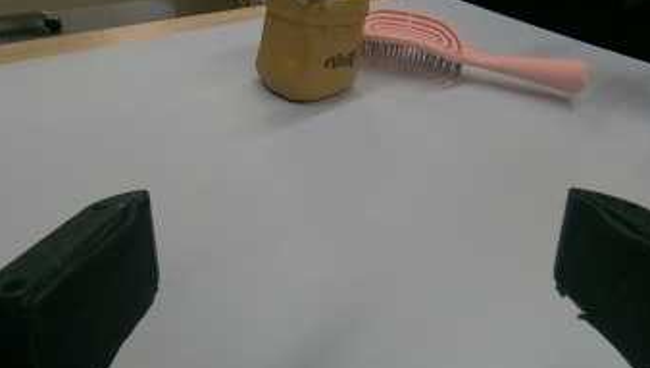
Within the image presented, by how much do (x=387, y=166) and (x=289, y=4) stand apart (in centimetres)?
12.9

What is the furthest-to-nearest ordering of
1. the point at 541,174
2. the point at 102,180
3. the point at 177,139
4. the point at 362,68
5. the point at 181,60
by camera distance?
1. the point at 362,68
2. the point at 181,60
3. the point at 541,174
4. the point at 177,139
5. the point at 102,180

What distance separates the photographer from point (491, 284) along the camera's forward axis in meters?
0.202

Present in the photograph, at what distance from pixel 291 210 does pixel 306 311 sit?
0.208ft

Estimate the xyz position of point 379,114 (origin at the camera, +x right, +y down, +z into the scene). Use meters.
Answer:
(0.042, -0.054, 0.325)

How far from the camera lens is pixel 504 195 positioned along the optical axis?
0.860ft

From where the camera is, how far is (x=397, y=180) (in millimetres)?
259

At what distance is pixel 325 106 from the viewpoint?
324 millimetres

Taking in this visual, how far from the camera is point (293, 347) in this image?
6.40 inches

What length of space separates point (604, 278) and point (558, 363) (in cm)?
12.0

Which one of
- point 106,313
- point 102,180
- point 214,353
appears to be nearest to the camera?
point 106,313

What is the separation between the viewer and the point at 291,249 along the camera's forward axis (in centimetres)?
20.3

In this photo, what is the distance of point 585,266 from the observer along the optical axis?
0.267 ft

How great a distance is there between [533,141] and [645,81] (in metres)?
0.250

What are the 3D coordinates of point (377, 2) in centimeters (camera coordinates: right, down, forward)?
(7.4, -25.3, 58.1)

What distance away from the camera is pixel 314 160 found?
0.870 ft

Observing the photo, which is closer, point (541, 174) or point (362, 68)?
point (541, 174)

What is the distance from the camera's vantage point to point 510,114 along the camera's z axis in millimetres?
355

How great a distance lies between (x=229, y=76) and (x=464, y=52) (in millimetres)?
213

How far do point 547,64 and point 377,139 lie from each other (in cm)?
19.7

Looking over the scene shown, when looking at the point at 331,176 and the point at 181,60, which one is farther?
the point at 181,60

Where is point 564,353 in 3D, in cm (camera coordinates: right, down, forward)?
(10.0, 7.1, 17.8)

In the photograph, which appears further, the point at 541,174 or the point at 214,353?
the point at 541,174
